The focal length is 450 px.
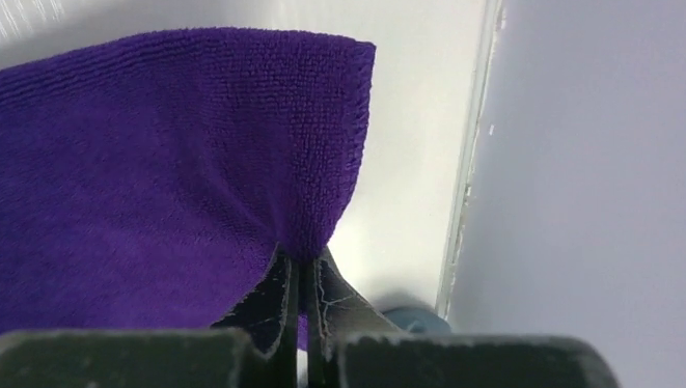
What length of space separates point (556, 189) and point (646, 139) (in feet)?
0.207

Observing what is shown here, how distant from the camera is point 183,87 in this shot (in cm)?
13.0

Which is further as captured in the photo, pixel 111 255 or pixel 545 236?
pixel 545 236

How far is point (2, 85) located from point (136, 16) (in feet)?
0.142

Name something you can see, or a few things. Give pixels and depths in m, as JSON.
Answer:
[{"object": "purple cloth", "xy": [109, 175], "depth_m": 0.145}]

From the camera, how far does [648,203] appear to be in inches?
9.24

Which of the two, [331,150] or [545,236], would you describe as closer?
[331,150]

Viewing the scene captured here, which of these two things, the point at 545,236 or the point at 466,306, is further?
the point at 466,306

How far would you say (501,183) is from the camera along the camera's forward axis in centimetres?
29.9

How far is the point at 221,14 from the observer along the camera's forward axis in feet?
0.485

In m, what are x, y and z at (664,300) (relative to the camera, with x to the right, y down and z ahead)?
(0.169, 0.056, 0.248)

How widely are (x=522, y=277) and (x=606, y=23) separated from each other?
0.185 meters

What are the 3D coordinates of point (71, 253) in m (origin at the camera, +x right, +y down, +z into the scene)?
(-0.099, 0.022, 0.156)

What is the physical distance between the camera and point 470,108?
0.243 metres

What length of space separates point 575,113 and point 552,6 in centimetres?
5.7

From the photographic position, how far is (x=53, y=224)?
14.6 cm

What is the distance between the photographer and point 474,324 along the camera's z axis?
0.409 meters

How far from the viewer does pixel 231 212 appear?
0.160 meters
